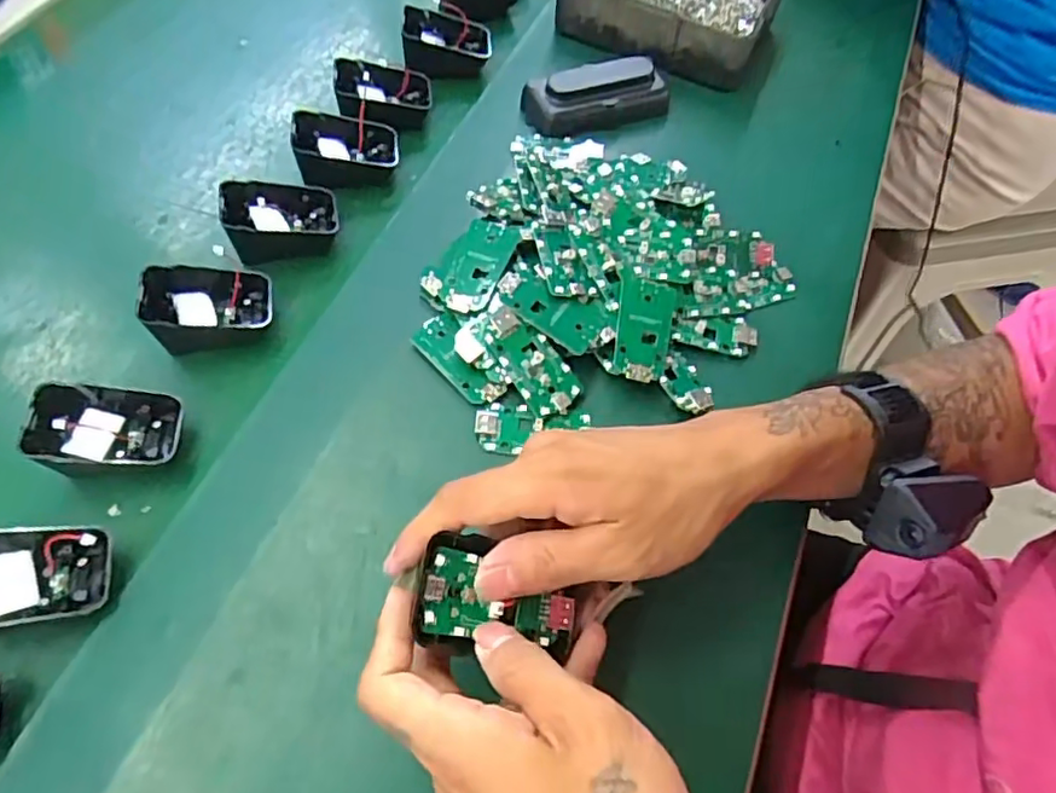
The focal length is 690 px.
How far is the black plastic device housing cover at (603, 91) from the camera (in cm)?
50.1
